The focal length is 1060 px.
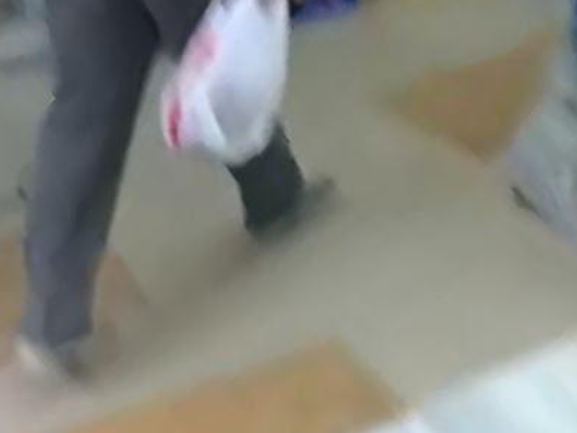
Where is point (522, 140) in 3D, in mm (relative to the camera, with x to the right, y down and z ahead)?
(519, -170, 2357)

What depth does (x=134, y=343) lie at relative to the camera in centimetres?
207.8

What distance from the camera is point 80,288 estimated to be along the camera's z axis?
200.3cm

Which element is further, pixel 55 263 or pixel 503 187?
pixel 503 187

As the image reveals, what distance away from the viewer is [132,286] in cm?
205.5

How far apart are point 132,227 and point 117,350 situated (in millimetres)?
250

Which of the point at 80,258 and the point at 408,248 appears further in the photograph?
the point at 408,248

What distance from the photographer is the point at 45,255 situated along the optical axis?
6.553ft

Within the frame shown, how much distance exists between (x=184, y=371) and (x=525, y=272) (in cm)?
73.7

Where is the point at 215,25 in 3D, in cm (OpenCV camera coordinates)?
(-10.6, -27.7, 152.6)

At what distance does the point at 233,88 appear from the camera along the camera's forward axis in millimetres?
1525

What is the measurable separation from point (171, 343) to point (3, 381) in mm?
335

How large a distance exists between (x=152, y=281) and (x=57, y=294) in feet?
0.618

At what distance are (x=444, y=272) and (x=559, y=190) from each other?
0.304 metres

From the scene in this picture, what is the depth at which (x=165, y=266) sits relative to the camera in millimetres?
2079

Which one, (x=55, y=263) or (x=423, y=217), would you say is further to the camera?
(x=423, y=217)

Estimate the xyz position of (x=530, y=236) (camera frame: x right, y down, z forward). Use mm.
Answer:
(514, 42, 2270)

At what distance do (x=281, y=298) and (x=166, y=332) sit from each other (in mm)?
250

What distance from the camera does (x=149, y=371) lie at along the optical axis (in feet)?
6.894

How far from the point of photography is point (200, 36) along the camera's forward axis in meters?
1.511

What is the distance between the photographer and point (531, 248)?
2.254 metres
